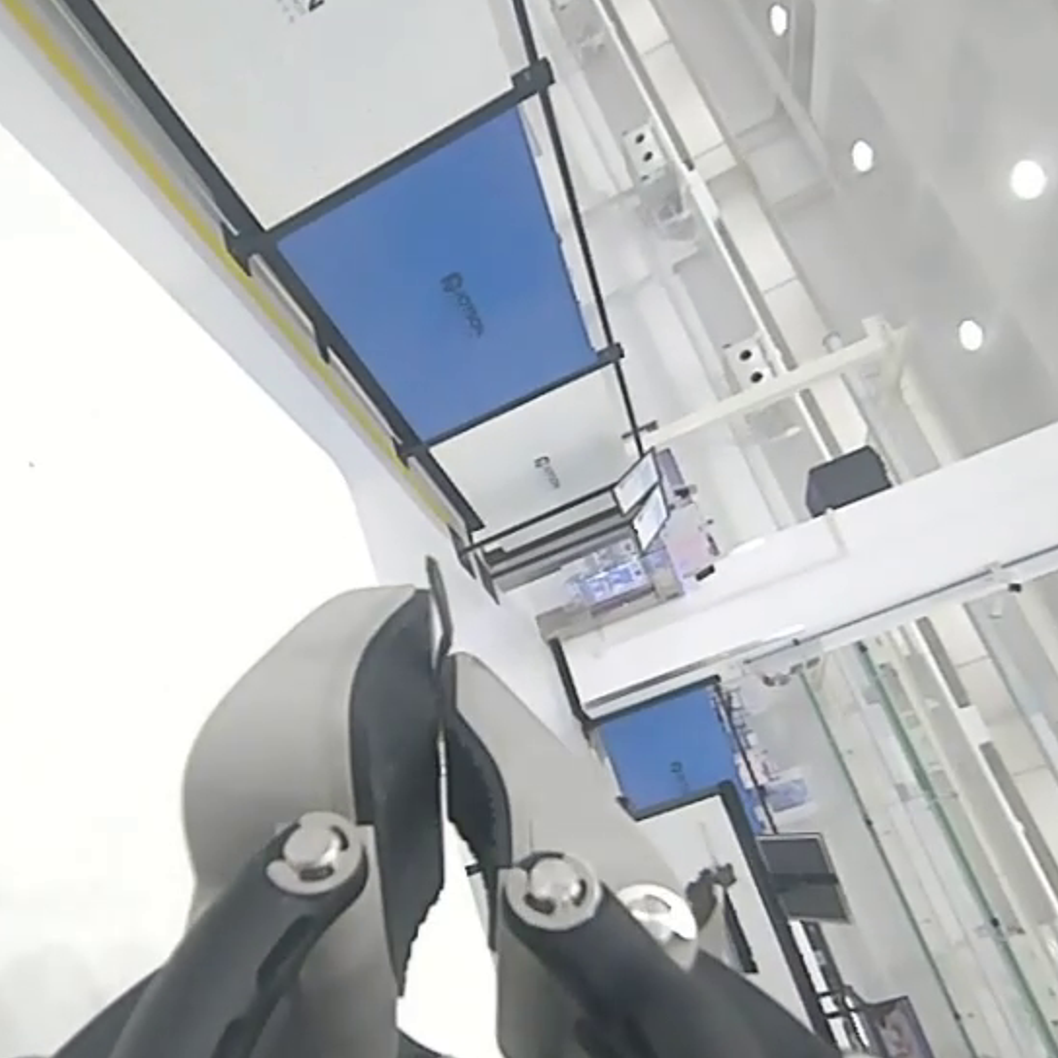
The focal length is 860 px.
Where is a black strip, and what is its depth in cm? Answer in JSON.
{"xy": [531, 82], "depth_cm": 197.1}
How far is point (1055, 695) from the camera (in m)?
3.944
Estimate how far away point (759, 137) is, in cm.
452.9
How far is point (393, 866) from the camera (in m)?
0.110
